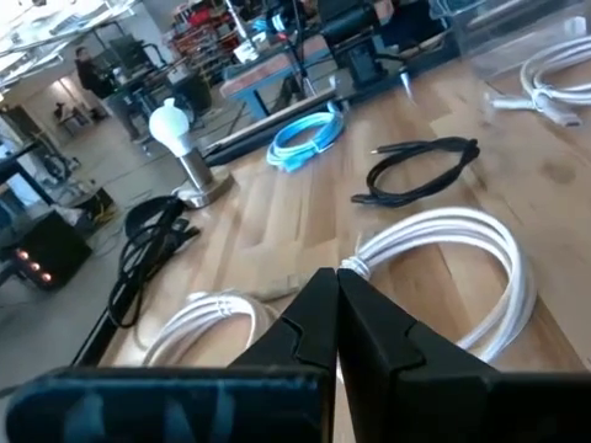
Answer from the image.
What depth does the camera see pixel (165, 382) at? Answer in meters. Just the number. 0.03
What's the distance to pixel (198, 271) from the camera position? Answer in meters. Just the number. 0.43
Depth estimate for pixel (68, 294), please. Answer in meters. Just the number. 2.90
Checking: how far is pixel (139, 57) from my camera right now? Answer in meters. Just the number. 4.36
If you measured from the camera, would pixel (464, 332) or pixel (22, 121) be closer? pixel (464, 332)
Along the viewing direction, how far away is pixel (79, 23)? Answer in meters. Just the number. 4.20
